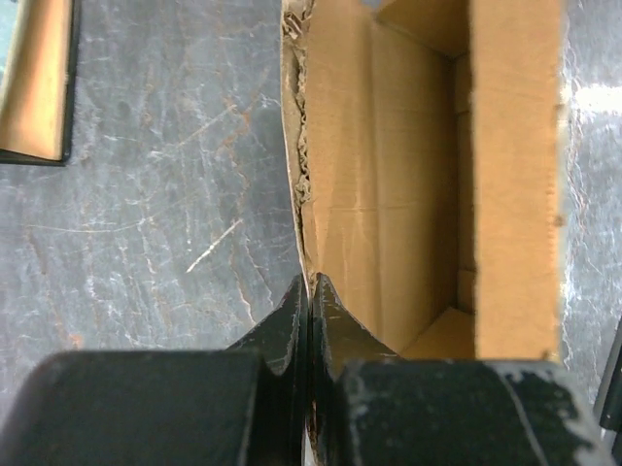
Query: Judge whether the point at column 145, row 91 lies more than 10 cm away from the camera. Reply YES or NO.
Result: YES
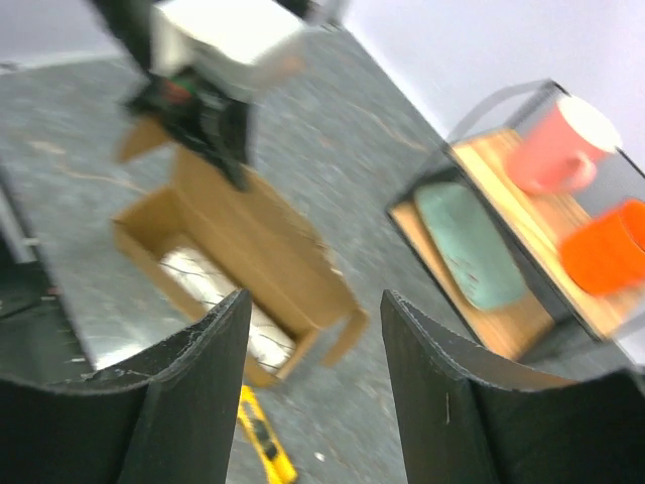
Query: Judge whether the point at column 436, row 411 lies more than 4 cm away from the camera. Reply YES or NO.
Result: YES
